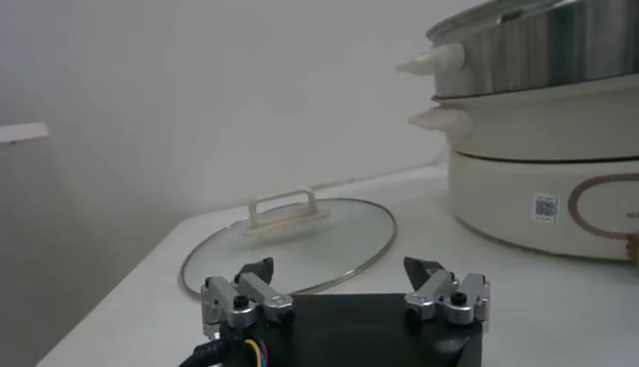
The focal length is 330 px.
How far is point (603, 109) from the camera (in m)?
0.223
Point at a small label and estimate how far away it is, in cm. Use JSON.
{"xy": [544, 200], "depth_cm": 26.2}
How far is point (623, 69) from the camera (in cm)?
21.0
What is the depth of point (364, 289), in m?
0.302
